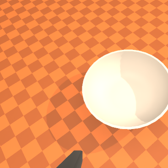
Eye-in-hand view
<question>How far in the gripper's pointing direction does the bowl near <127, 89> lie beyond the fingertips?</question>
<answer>16.7 cm</answer>
